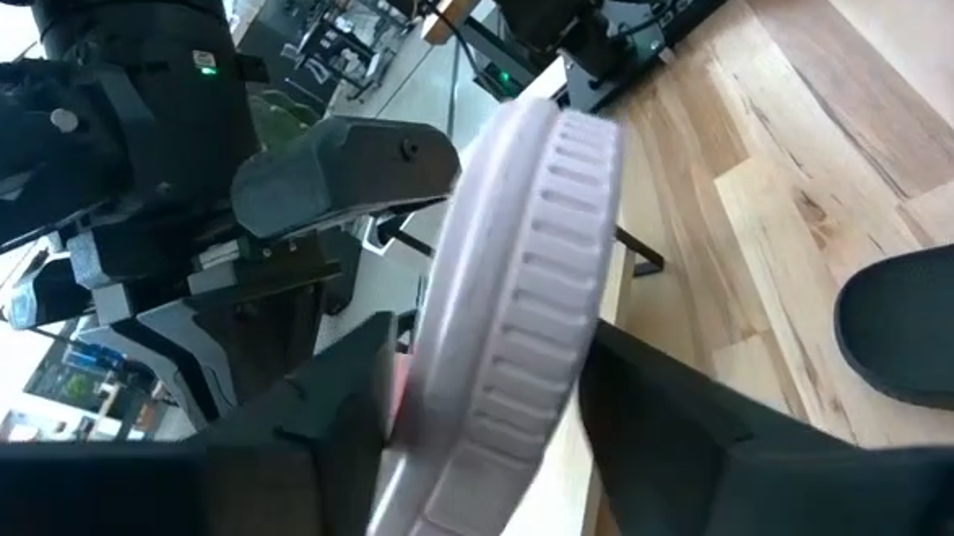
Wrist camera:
Would a 3 in advance of the TCP along its approach vector fall short of the black slide at pixel (897, 311)? Reply YES or NO.
=> YES
how far left or right do the fingers have to go to be in line with the black slide at pixel (897, 311)
(in inches) Count right as positive.
=> 8.7
